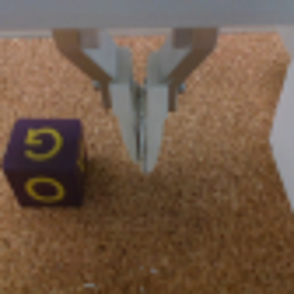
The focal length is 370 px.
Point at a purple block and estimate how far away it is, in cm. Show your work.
Pixel: (43, 159)
Edges: (45, 120), (45, 204)
Size in the image = 204 - 120 = 84 px
Physical size ≈ 4.4 cm
Distance = focal length × physical size / size in the image = 370 × 4.4 / 84 = 19.4 cm
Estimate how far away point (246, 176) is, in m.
0.218
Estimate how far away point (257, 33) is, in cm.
31.0
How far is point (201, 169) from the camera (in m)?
0.220
